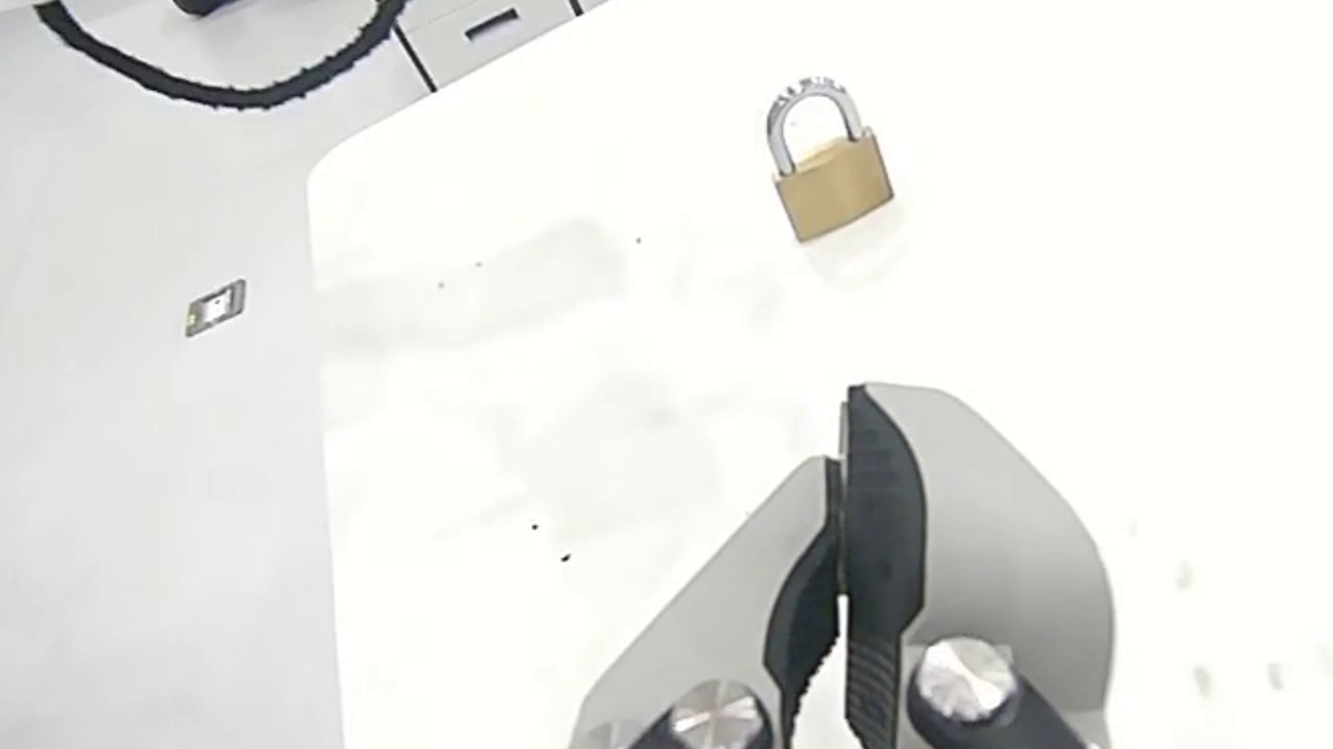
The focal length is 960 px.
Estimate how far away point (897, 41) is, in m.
0.47
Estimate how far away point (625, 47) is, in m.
0.58
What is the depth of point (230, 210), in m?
2.35
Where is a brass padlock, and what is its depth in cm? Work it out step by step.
Position in the image: (834, 188)
Opposite edges: (778, 174), (870, 133)
Apparent size = √((870 − 778)² + (174 − 133)²) = 101 px
Physical size ≈ 4.0 cm
Distance = focal length × physical size ÷ apparent size = 960 × 4.0 ÷ 101 = 38.0 cm
